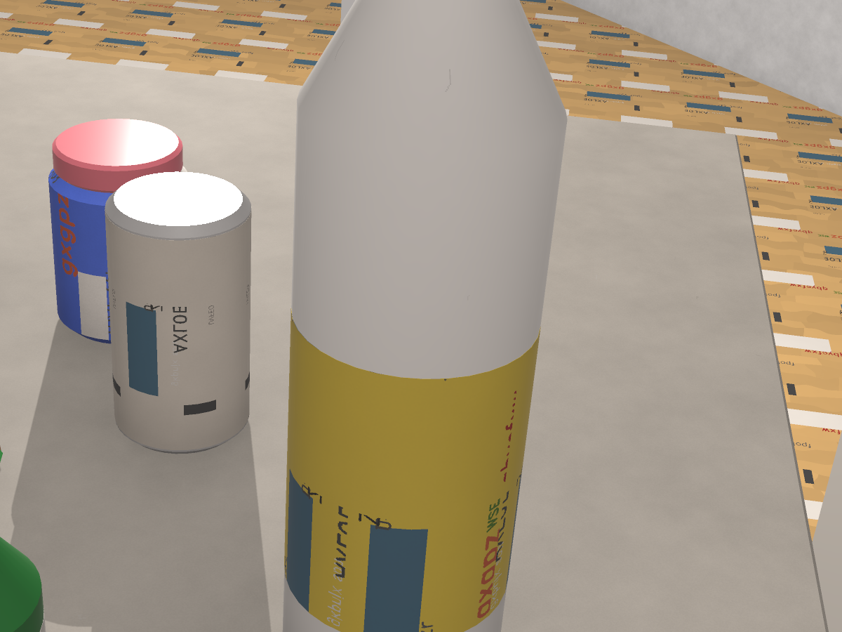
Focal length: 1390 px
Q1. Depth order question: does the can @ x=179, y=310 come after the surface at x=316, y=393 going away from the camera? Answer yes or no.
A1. yes

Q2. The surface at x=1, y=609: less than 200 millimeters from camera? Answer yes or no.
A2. no

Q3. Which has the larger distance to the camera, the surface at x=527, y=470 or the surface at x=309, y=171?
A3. the surface at x=527, y=470

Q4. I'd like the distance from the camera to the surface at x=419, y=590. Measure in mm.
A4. 499 millimeters

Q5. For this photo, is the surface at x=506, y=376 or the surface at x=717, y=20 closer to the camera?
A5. the surface at x=506, y=376

